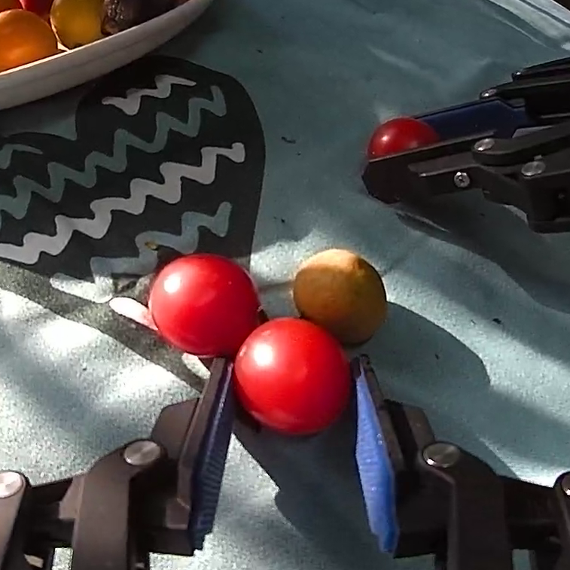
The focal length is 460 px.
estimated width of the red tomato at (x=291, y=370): 3.0 centimeters
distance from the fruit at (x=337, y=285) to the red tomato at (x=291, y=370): 3.0 centimeters
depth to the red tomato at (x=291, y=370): 10.7 centimeters
